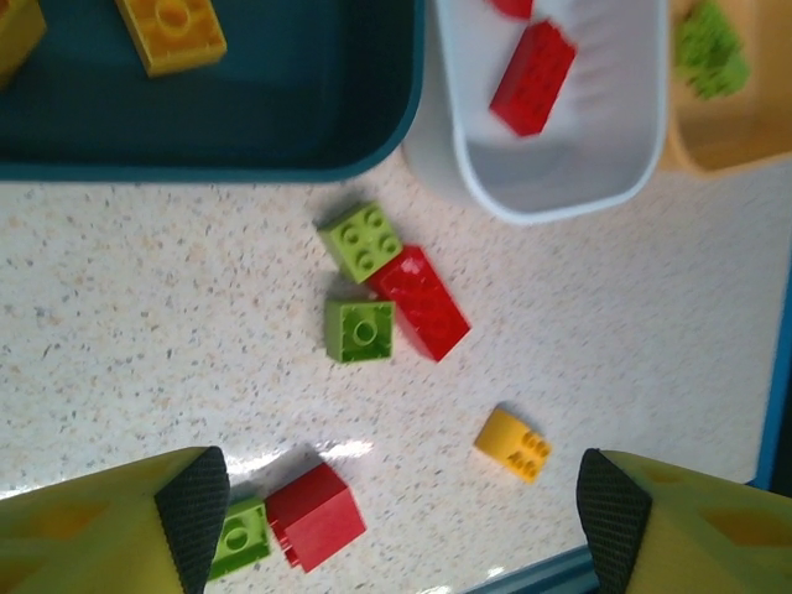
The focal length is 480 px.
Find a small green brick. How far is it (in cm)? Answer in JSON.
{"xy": [359, 327], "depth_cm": 25.6}
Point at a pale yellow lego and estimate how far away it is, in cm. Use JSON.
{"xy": [177, 34], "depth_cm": 19.1}
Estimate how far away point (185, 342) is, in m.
0.23
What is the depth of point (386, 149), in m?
0.20
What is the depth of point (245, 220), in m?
0.24
